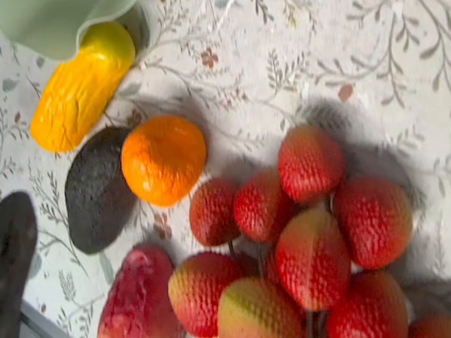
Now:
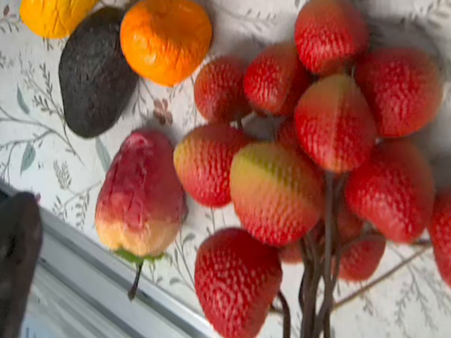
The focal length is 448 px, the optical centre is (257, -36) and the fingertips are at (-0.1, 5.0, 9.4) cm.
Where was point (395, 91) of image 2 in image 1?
[366, 227]
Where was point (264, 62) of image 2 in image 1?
[251, 191]
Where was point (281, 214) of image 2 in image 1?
out of view
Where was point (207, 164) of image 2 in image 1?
[198, 298]
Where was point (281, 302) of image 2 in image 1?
out of view
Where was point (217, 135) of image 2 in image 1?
[207, 267]
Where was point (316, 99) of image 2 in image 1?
[294, 238]
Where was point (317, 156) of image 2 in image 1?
[295, 295]
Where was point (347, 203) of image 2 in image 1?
[328, 337]
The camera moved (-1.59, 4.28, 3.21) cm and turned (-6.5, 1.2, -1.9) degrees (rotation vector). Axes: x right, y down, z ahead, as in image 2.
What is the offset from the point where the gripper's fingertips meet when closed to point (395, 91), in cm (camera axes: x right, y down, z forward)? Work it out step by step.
Same point in image 1: (366, 227)
Lens distortion: small, but non-square pixels can throw off triangulation
Estimated depth ~ 19.8 cm
Right of the camera ~ 6.2 cm
Down from the camera ~ 5.3 cm
Offset = (right, down, depth) - fingertips = (6.2, 5.3, 19.8) - (-0.1, 5.0, 9.4) = (6.3, 0.3, 10.4) cm
If I closed now, would that point be between the fingertips? no
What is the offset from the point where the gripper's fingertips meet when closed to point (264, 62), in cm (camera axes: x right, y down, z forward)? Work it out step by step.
Same point in image 1: (251, 191)
Lens distortion: small, but non-square pixels can throw off triangulation
Estimated depth ~ 23.1 cm
Right of the camera ~ 0.4 cm
Down from the camera ~ 4.8 cm
Offset = (right, down, depth) - fingertips = (0.4, 4.8, 23.1) - (-0.1, 5.0, 9.4) = (0.5, -0.2, 13.7) cm
If I closed now, would that point be between the fingertips? no
